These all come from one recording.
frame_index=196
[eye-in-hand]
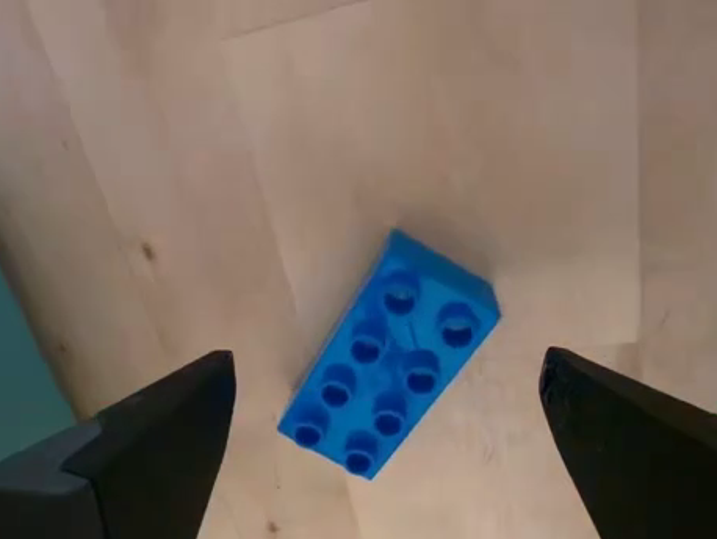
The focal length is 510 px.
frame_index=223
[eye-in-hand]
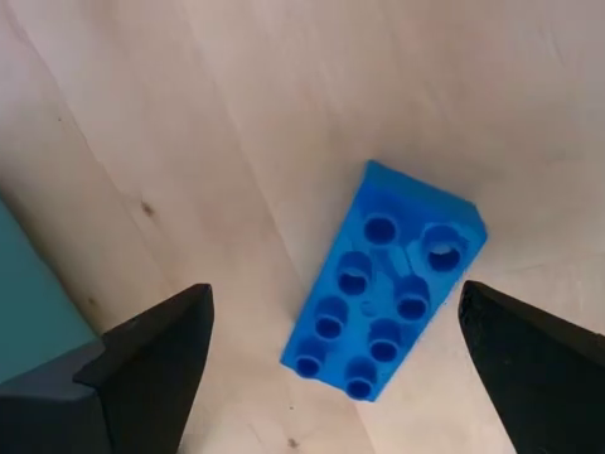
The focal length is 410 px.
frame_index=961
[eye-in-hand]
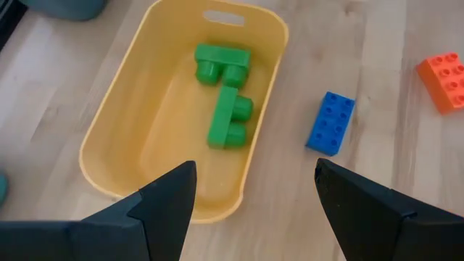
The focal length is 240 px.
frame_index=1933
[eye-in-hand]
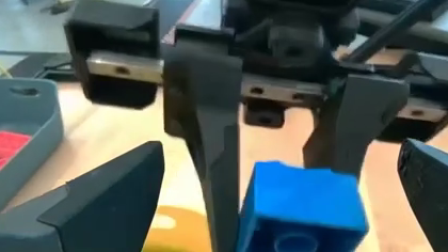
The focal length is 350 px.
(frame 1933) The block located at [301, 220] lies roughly 2.1 cm from the fingertips.
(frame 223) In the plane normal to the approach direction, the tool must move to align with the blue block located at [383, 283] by 1.2 cm to the right and 0.2 cm up.
